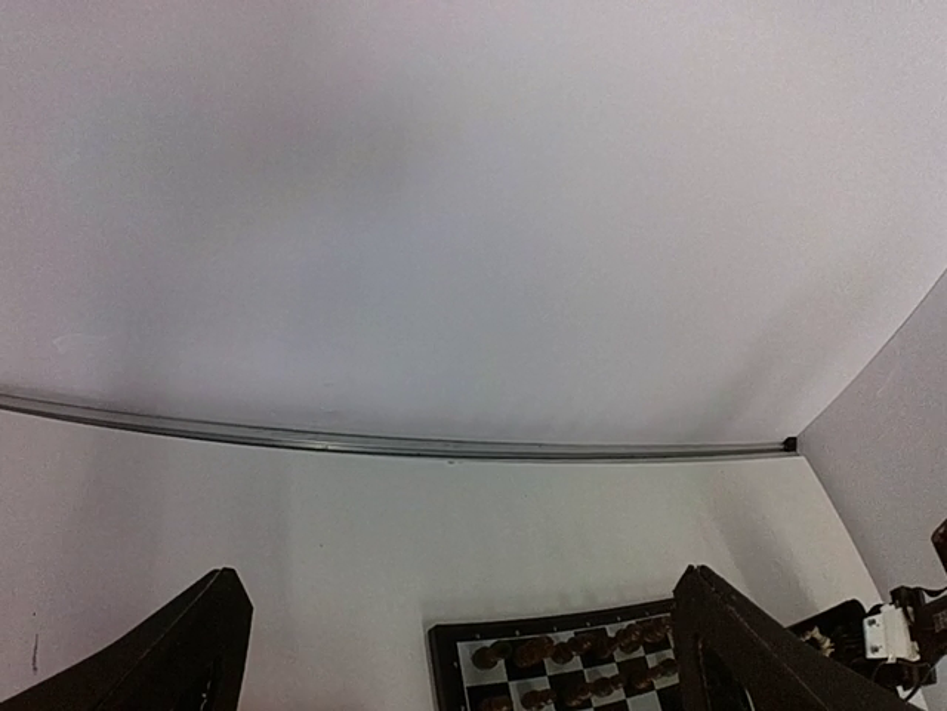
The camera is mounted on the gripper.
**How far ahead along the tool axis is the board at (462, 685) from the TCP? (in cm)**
about 10.0 centimeters

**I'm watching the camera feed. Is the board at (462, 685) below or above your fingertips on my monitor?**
below

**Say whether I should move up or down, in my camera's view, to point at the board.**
down

